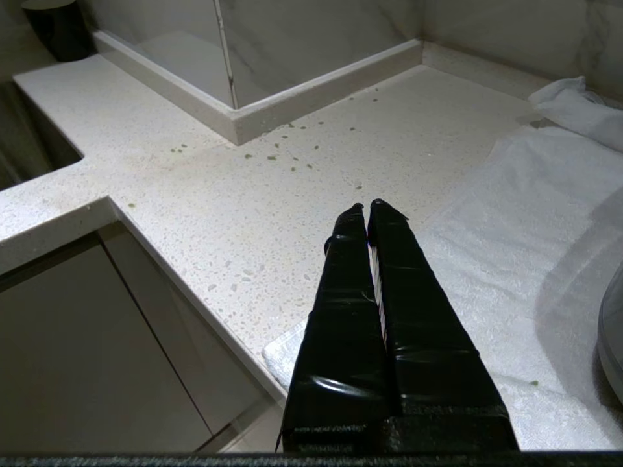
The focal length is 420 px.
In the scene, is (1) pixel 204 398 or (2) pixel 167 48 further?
(1) pixel 204 398

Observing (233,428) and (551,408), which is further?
(233,428)

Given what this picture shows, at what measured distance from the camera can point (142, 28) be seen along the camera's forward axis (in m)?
0.68

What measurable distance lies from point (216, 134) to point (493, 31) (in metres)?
0.46

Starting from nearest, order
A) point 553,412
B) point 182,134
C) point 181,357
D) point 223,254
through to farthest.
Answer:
point 553,412
point 223,254
point 182,134
point 181,357

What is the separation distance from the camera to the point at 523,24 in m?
0.62

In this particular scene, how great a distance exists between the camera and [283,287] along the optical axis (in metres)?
0.40

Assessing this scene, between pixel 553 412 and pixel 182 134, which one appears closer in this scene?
pixel 553 412

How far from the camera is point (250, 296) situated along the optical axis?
1.305ft

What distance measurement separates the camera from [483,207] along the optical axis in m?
0.46

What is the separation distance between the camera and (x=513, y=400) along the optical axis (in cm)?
30.1

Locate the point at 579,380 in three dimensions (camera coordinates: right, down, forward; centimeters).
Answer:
(20.5, 11.2, 30.9)

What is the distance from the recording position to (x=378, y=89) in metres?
0.70

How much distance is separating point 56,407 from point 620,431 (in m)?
0.71

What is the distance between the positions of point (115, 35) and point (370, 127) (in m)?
0.51

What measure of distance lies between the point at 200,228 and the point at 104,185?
160 mm

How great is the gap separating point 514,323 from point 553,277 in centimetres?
7.3

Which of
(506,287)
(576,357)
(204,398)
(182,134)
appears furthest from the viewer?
(204,398)

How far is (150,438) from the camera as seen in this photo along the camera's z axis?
0.85m

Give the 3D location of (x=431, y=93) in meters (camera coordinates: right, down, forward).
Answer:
(0.196, -0.227, 0.677)

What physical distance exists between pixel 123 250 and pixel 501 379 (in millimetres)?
487

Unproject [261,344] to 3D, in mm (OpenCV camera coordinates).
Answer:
(-41, 94, 360)

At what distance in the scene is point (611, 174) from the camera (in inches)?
18.66
